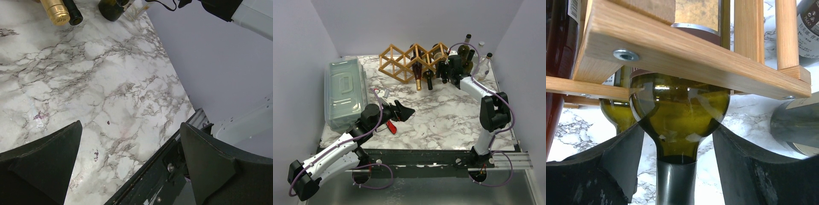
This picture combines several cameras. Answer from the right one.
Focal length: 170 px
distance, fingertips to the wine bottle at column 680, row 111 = 5.1 cm
